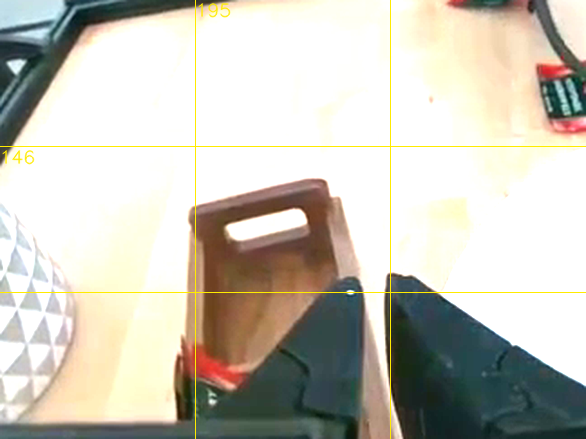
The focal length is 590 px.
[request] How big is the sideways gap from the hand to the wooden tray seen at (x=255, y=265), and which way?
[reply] Relative to the jaws, the side-to-side position of the wooden tray seen at (x=255, y=265) is 4.1 centimeters to the left.
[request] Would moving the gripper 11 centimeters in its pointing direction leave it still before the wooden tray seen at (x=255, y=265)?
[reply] yep
